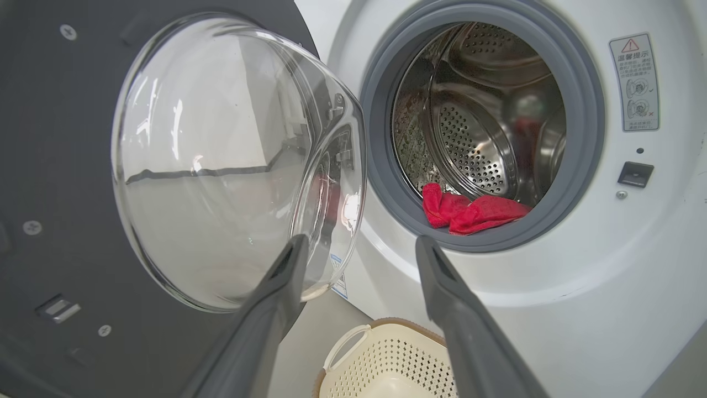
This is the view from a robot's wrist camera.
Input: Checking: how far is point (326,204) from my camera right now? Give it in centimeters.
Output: 32.3 cm
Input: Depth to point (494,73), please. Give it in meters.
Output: 0.602 m
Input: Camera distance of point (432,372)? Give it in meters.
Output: 0.505 m
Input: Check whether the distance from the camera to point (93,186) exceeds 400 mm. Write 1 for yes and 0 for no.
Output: 0
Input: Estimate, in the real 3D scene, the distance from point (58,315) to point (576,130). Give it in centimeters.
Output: 43.1 cm
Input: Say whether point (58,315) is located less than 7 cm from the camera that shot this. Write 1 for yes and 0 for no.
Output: 0
